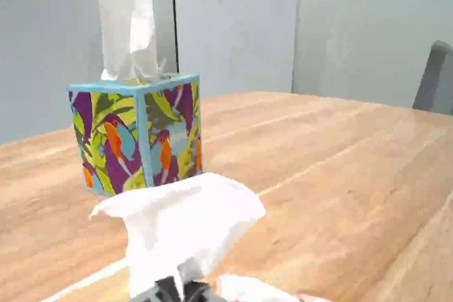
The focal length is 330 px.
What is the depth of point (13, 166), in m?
0.52
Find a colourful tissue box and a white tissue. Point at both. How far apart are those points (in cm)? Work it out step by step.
Colourful tissue box: at (135, 131), depth ≈ 32.6 cm
White tissue: at (183, 224), depth ≈ 14.4 cm
Offset in the image plane ≈ 9.0 cm
Depth offset = 32.6 − 14.4 = 18.2 cm
Total distance = √(offset in the image plane² + depth offset²) = √(9.0² + 18.2²) = 20.3 cm
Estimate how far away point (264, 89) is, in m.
2.60
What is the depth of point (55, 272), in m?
0.27
